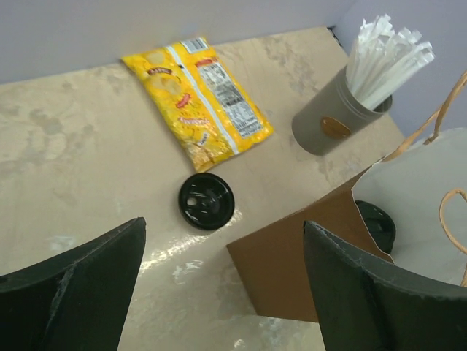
<question>Is the black lid near (206, 202) on the left or right of the gripper as seen in the photo?
[A] left [B] right</question>
<answer>[A]</answer>
<question>How far forward along the gripper's axis does the yellow packet sit relative to the gripper's fingertips?
[A] 32.7 centimeters [B] 58.8 centimeters</question>
<answer>[A]</answer>
<question>Going 10 centimeters along the direction the fingers point: short of the black lid near (206, 202) still?
[A] Yes [B] No</question>
<answer>[A]</answer>
<question>Lateral offset, tool tip to the yellow packet?
[A] left: 4.3 centimeters [B] right: 4.3 centimeters</question>
<answer>[A]</answer>
